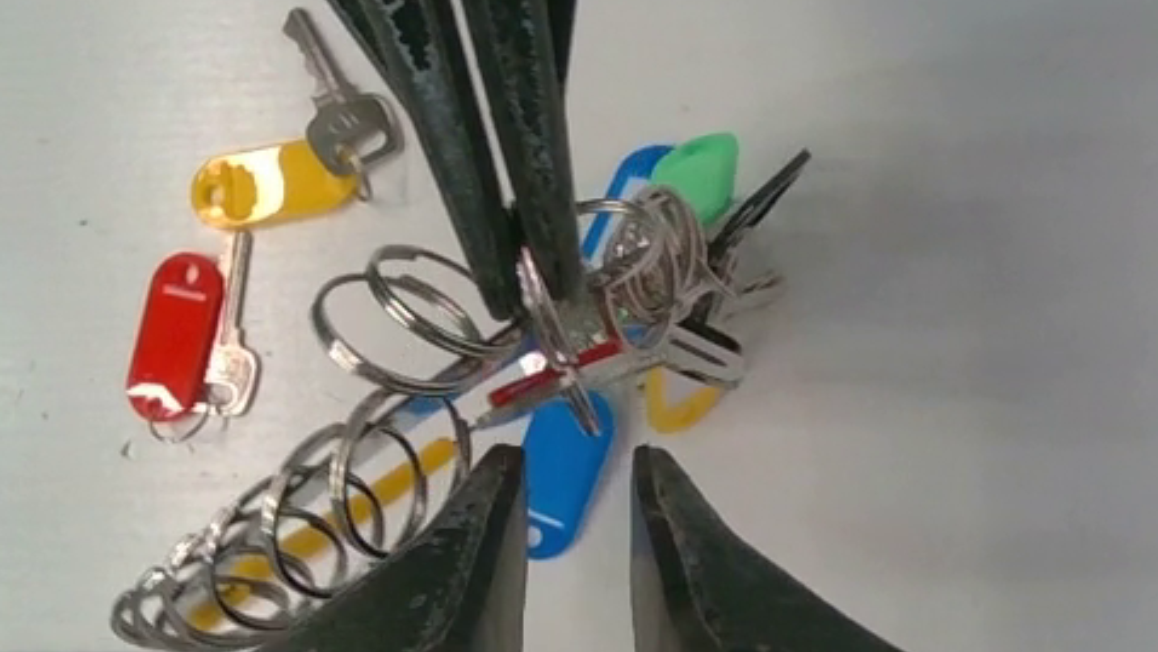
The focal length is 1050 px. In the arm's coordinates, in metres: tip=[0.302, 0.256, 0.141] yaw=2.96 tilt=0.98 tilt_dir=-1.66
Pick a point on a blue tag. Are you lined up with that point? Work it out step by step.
Blue tag: at (560, 452)
Going straight down, the gripper lands at: (648, 451)
Error right in the image ≈ -0.022 m
Error up in the image ≈ 0.000 m
Image right, in the arm's axes = (cos(yaw), sin(yaw)) = (cos(2.96), sin(2.96)) = (-0.984, 0.181)
Image up, in the arm's axes = (-sin(yaw), cos(yaw)) = (-0.181, -0.984)
Move = error right · image right + error up · image up = -0.022 · (-0.984, 0.181) + 0.000 · (-0.181, -0.984) = (0.022, -0.004) m
Target = tip + move = (0.302, 0.256) + (0.022, -0.004) = (0.324, 0.252) m
Distance to move = √(0.022² + (-0.004)²) = 0.022 m
Lined up (within 0.02 m)? 0.022 ≥ 0.02, so no
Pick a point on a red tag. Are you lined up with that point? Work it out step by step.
Red tag: at (182, 301)
Going straight down, the gripper lands at: (648, 451)
Error right in the image ≈ -0.132 m
Error up in the image ≈ 0.043 m
Image right, in the arm's axes = (cos(yaw), sin(yaw)) = (cos(2.96), sin(2.96)) = (-0.984, 0.181)
Image up, in the arm's axes = (-sin(yaw), cos(yaw)) = (-0.181, -0.984)
Move = error right · image right + error up · image up = -0.132 · (-0.984, 0.181) + 0.043 · (-0.181, -0.984) = (0.122, -0.066) m
Target = tip + move = (0.302, 0.256) + (0.122, -0.066) = (0.424, 0.190) m
Distance to move = √(0.122² + (-0.066)²) = 0.139 m
Lined up (within 0.02 m)? 0.139 ≥ 0.02, so no
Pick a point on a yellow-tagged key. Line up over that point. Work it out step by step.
Yellow-tagged key: at (260, 185)
Going straight down, the gripper lands at: (648, 451)
Error right in the image ≈ -0.109 m
Error up in the image ≈ 0.075 m
Image right, in the arm's axes = (cos(yaw), sin(yaw)) = (cos(2.96), sin(2.96)) = (-0.984, 0.181)
Image up, in the arm's axes = (-sin(yaw), cos(yaw)) = (-0.181, -0.984)
Move = error right · image right + error up · image up = -0.109 · (-0.984, 0.181) + 0.075 · (-0.181, -0.984) = (0.094, -0.094) m
Target = tip + move = (0.302, 0.256) + (0.094, -0.094) = (0.396, 0.162) m
Distance to move = √(0.094² + (-0.094)²) = 0.133 m
Lined up before the move (within 0.02 m)? 0.133 ≥ 0.02, so no
